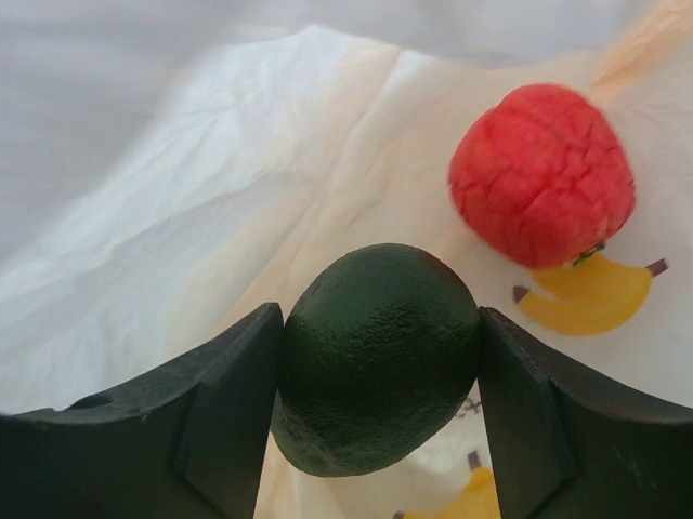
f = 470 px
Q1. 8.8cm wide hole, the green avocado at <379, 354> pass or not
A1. Yes.

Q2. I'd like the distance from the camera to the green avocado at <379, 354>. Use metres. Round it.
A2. Around 0.11m.

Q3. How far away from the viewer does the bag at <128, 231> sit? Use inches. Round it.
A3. I'd estimate 11in.

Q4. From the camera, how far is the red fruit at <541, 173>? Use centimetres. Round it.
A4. The red fruit at <541, 173> sits about 16cm away.

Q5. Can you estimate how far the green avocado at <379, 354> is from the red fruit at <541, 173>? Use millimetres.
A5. Close to 91mm.

